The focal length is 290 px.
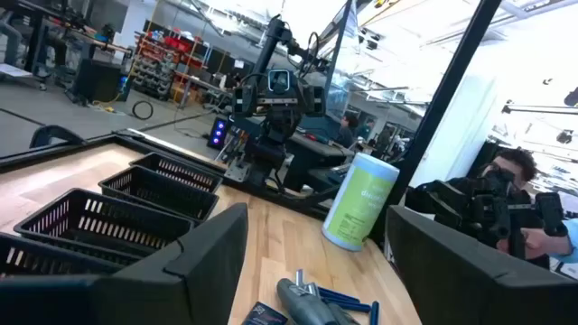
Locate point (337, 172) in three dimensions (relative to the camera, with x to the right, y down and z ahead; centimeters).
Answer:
(17.4, 2.9, 111.0)

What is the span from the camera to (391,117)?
470.0 cm

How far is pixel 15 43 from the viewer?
3.24m

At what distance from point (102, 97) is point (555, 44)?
5598 mm

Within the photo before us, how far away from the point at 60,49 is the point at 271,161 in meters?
4.30

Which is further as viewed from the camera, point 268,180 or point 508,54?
point 508,54

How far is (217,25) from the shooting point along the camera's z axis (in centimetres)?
453.5

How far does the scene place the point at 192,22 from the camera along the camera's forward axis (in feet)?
14.66

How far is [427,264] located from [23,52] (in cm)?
475.9

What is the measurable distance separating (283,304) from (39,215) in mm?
318

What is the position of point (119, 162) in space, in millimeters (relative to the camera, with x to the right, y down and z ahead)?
(-390, -7, 659)

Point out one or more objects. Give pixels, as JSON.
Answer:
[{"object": "bins", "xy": [135, 195]}]

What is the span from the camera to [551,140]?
3553mm

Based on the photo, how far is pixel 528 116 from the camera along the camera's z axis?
12.169ft

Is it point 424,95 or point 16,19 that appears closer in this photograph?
point 16,19

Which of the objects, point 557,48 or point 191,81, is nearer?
point 557,48

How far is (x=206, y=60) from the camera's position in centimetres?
455.8

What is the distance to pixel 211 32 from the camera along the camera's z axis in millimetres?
4560
